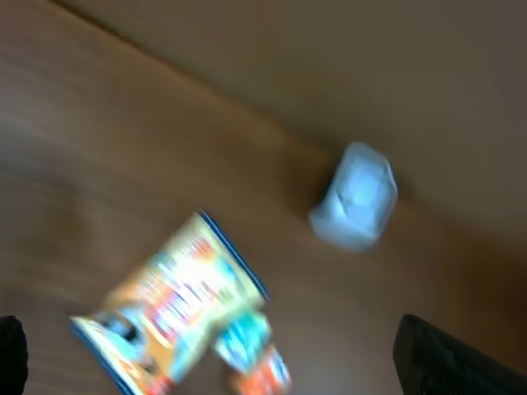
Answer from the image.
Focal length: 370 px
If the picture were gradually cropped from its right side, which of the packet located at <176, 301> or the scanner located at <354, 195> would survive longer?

the packet

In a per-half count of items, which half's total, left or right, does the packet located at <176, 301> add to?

left

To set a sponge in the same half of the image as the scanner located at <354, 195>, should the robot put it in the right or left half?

right

